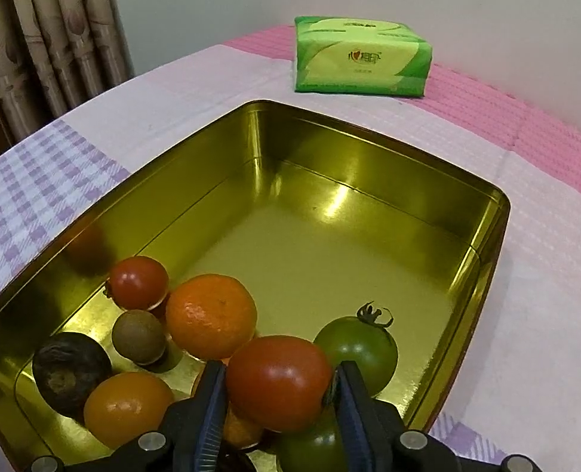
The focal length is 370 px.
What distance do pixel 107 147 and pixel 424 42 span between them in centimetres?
31.5

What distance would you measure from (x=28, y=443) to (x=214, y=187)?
0.621 ft

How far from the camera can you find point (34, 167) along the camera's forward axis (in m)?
0.292

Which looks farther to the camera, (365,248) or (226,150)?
(226,150)

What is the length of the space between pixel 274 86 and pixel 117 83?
33.86 inches

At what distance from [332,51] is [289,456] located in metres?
0.326

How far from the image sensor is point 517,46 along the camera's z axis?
335 millimetres

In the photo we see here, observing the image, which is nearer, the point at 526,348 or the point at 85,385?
the point at 85,385

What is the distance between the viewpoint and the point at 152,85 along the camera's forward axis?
388 millimetres

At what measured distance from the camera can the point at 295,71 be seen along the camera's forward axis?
0.354 meters

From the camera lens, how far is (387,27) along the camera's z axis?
0.327 meters

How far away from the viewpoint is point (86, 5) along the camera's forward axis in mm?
785

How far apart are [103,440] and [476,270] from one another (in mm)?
197

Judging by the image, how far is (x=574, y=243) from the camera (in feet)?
0.694

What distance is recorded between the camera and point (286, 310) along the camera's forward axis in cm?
18.0

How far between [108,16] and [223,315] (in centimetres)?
110.0

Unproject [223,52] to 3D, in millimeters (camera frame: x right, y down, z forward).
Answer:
(-89, -253, 453)

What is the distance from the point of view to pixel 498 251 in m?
0.144

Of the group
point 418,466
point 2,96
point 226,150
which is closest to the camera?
point 418,466

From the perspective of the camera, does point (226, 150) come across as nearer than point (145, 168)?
No

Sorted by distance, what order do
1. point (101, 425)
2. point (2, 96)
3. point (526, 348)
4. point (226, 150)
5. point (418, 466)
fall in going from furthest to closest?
point (2, 96) > point (226, 150) > point (526, 348) > point (101, 425) > point (418, 466)

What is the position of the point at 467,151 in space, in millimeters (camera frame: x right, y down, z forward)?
(150, -75, 283)

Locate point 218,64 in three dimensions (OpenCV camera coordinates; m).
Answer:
(-0.088, -0.217, 0.420)
